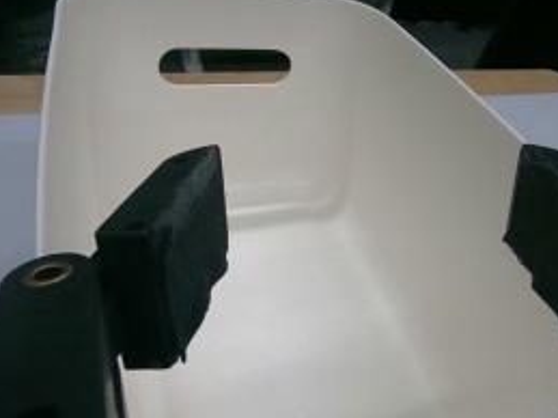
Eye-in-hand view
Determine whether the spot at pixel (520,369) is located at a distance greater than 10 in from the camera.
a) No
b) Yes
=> a) No
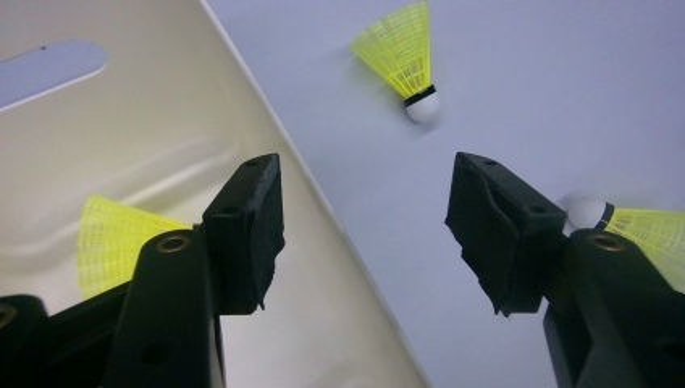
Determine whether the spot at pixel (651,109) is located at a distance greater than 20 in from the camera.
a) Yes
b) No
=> b) No
